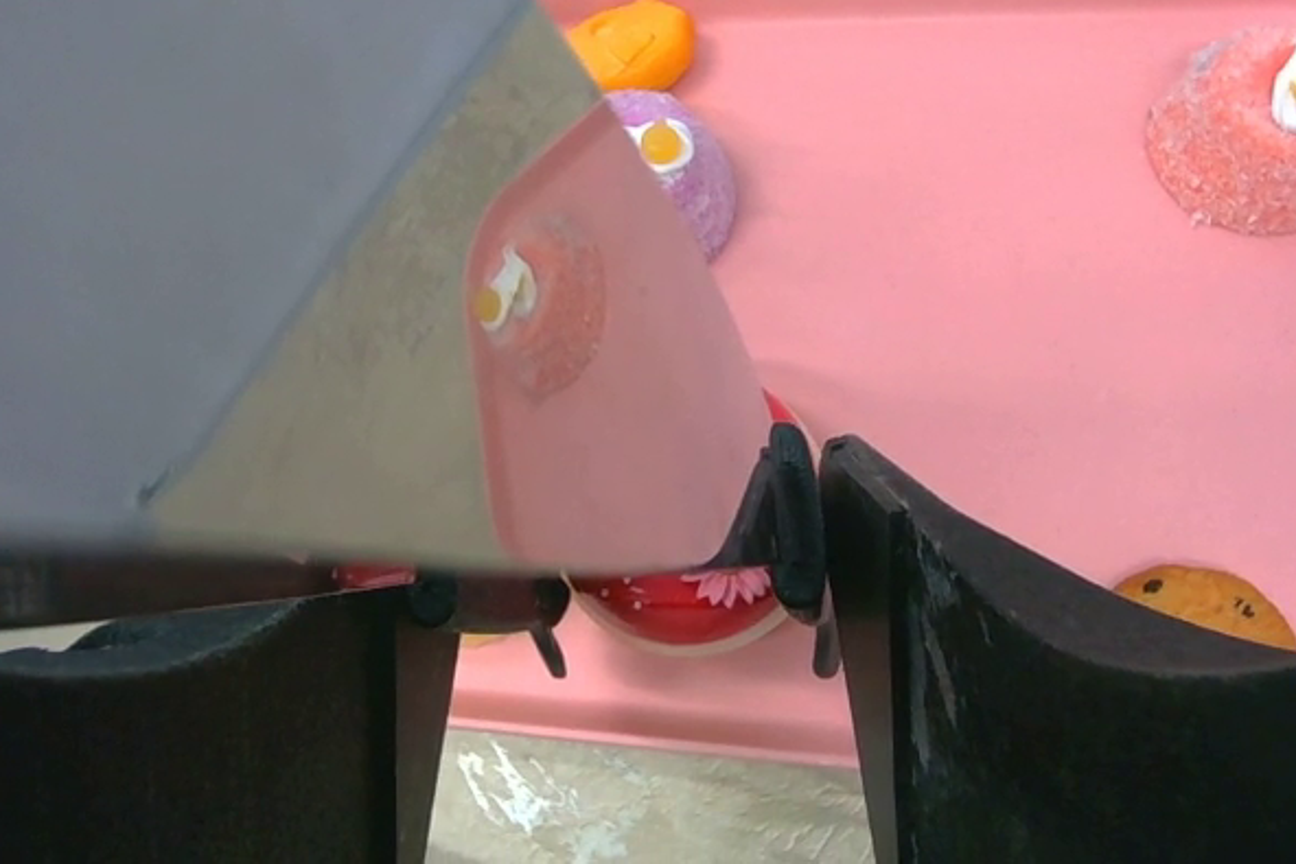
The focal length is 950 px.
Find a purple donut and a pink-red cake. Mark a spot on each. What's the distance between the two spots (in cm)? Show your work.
Purple donut: pixel (697, 169), depth: about 24.9 cm
Pink-red cake: pixel (1257, 176), depth: about 23.6 cm
Gap in the image plane: about 14.0 cm
Depth gap = 24.9 - 23.6 = 1.3 cm
Straight-line distance = sqrt(gap in the image plane^2 + depth gap^2) = sqrt(14.0^2 + 1.3^2) = 14.1 cm
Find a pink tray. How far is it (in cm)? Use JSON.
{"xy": [1165, 392], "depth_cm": 23.6}
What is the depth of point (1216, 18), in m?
0.27
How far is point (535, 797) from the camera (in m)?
0.23
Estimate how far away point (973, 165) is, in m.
0.27
